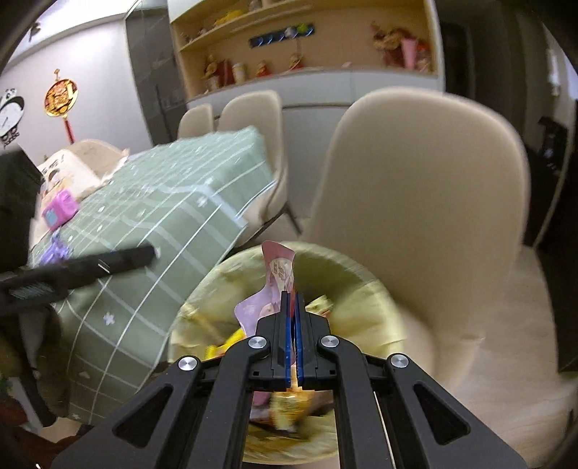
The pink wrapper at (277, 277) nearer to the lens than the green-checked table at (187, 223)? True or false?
true

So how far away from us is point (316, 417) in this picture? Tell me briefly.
15.5 cm.

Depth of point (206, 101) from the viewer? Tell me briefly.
Roughly 128.2 cm from the viewpoint.

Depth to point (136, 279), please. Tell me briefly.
Roughly 21.0 cm.

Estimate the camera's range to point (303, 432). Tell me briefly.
Somewhere near 15.4 cm.

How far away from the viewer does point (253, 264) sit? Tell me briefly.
Approximately 25.6 cm.

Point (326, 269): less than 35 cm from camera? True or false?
true

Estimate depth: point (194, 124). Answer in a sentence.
That's 119.5 cm.

